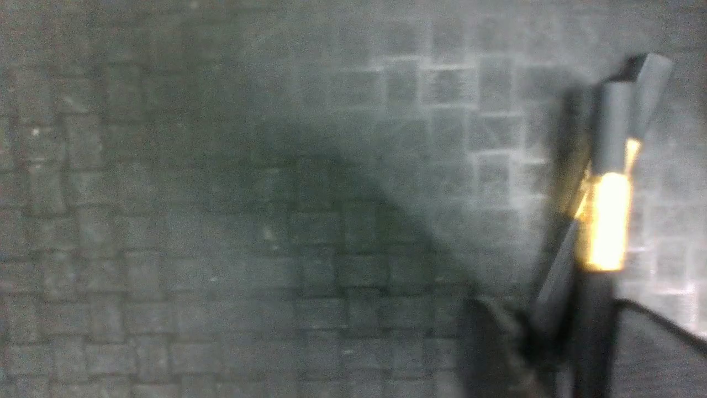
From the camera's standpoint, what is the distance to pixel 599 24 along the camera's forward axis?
121 millimetres

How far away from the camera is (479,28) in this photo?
4.79 inches

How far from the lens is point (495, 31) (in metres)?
0.12

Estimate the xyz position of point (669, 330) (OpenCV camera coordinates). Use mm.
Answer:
(59, 24, 97)

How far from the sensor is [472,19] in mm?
121

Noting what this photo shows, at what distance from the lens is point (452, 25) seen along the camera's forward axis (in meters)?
0.12

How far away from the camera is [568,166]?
0.407 ft

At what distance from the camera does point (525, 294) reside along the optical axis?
0.421 feet

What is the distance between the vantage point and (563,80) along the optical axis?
0.12m

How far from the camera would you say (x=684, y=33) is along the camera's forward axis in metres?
0.12
